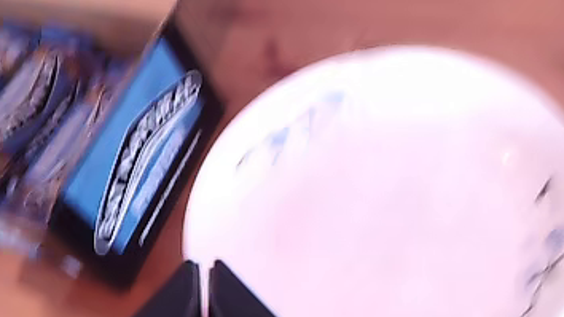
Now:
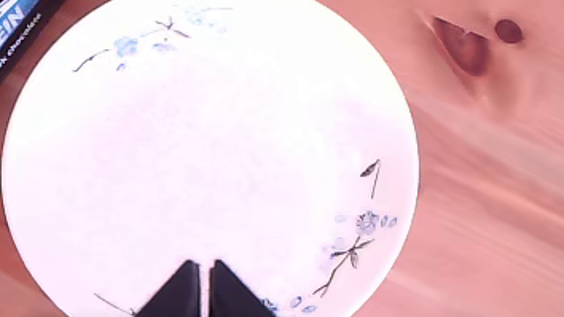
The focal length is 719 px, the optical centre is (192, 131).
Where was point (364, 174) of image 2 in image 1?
[539, 196]
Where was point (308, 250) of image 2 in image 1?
[503, 281]
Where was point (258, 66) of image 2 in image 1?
[405, 128]
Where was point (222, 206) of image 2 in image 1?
[401, 259]
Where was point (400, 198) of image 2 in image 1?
out of view
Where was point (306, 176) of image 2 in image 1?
[480, 213]
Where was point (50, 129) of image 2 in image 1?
[225, 222]
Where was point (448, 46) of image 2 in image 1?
out of view
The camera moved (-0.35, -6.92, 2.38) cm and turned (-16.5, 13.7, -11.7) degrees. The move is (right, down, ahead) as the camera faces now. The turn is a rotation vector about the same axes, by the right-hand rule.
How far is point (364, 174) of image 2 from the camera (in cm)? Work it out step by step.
In image 1: (539, 196)
Lens distortion: small
Corrected for the turn = (539, 196) rotated by (16.5, -13.7, 11.7) degrees = (349, 38)
Parallax in y = 38 - 174 = -136 px
Pixels from centre = 38 - 131 = -93 px
Depth = (focal length * move down - pixels from centre * move ahead) / parallax = (719 * (-6.92) - (-93) * 2.38) / (-136) = (-4975.48 - (-221.34)) / (-136) = -4754.14 / (-136) = 35.0 cm
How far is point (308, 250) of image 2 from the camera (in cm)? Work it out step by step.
In image 1: (503, 281)
Lens distortion: small
Corrected for the turn = (503, 281) rotated by (16.5, -13.7, 11.7) degrees = (297, 107)
Parallax in y = 107 - 250 = -143 px
Pixels from centre = 107 - 131 = -24 px
Depth = (focal length * move down - pixels from centre * move ahead) / parallax = (719 * (-6.92) - (-24) * 2.38) / (-143) = (-4975.48 - (-57.12)) / (-143) = -4918.36 / (-143) = 34.4 cm
